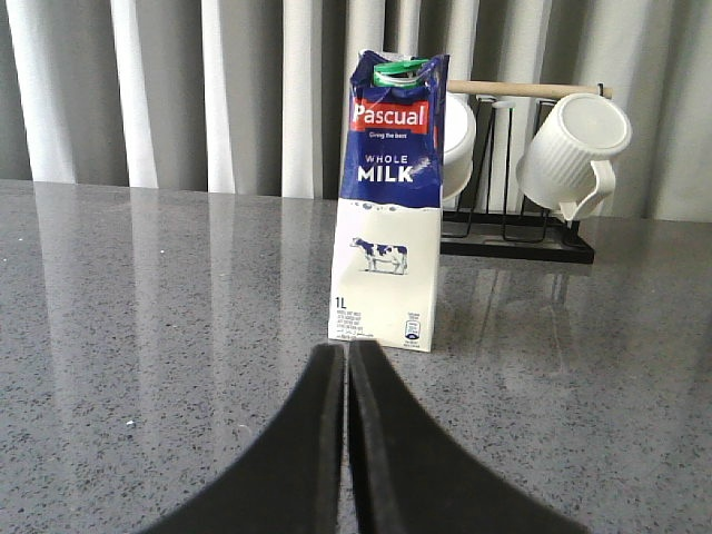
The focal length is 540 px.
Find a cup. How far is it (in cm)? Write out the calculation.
Position in the image: (564, 171)
Endpoints: (538, 131), (615, 177)
Span in pixels = √((615 − 538)² + (177 − 131)²) = 90 px
Physical span ≈ 8.4 cm
Distance from the camera = focal length × physical span / span in pixels = 540 × 8.4 / 90 = 50.4 cm
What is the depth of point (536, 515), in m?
0.060
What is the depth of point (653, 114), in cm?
75.0
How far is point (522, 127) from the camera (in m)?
0.710
